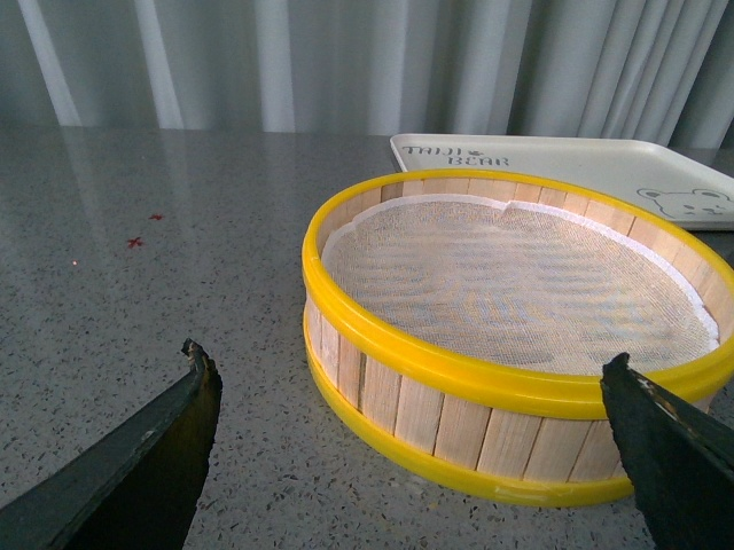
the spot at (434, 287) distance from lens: 27.0 centimetres
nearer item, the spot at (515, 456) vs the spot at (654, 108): the spot at (515, 456)
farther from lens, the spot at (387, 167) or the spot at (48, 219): the spot at (387, 167)
